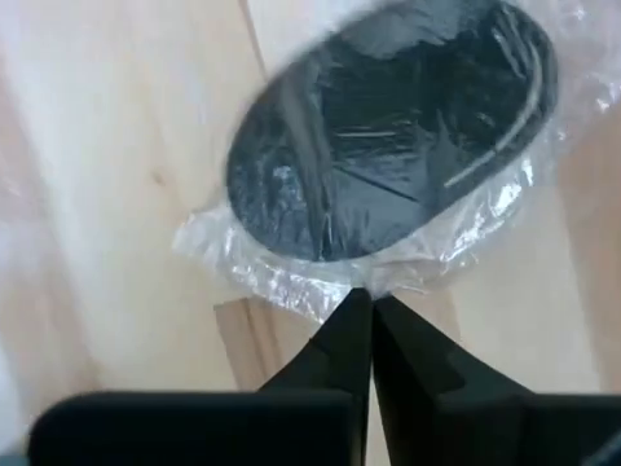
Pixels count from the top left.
(1) How far is the spot at pixel (104, 60) from me, looking through this camera (mm)? Leave out the unit.
Solution: 157
(2) what's the real distance the spot at pixel (0, 343) to the spot at pixel (16, 146)
Measure in mm. Leave out the unit.
Solution: 79
(3) Which is closer: the spot at pixel (0, 343), the spot at pixel (488, 223)?
Solution: spot at pixel (488, 223)
